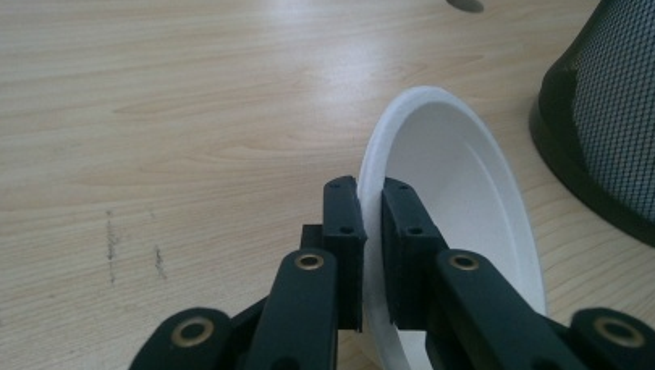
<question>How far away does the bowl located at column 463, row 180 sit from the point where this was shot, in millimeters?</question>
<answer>195</answer>
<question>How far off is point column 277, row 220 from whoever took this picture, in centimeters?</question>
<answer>20.3</answer>
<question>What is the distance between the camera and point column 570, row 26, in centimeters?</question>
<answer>43.9</answer>
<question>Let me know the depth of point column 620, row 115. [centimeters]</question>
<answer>21.6</answer>
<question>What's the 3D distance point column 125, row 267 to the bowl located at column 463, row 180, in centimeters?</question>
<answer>18.3</answer>
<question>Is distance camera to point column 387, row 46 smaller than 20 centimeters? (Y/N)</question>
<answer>N</answer>
